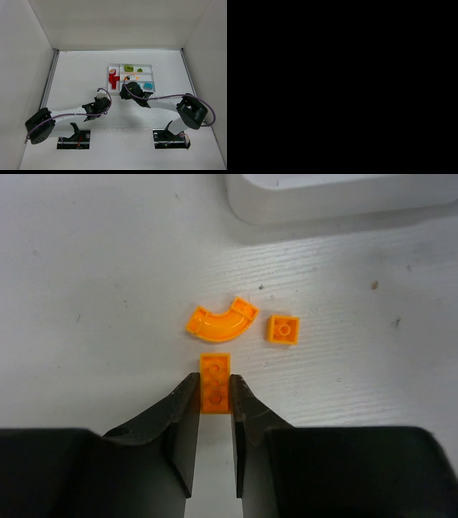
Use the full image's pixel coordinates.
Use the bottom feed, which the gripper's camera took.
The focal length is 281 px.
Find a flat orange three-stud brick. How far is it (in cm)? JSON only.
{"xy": [215, 366], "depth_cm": 14.7}
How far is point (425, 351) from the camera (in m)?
0.173
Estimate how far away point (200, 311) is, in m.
0.162
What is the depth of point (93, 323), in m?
0.163
